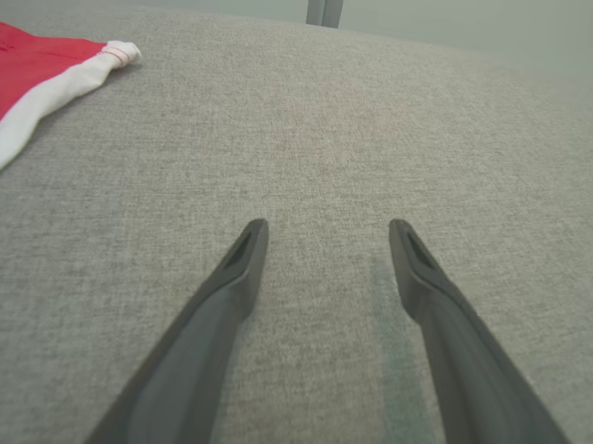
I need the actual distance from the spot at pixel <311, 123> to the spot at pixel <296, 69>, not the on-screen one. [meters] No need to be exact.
0.06 meters.
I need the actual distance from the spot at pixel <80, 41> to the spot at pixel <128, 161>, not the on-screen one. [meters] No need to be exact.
0.10 meters.
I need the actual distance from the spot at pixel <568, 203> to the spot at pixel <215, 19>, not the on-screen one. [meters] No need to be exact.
0.29 meters.
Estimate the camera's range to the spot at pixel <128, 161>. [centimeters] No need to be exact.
13 centimeters.
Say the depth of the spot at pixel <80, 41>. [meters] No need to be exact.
0.17 meters.
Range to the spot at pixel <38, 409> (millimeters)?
78 millimeters.
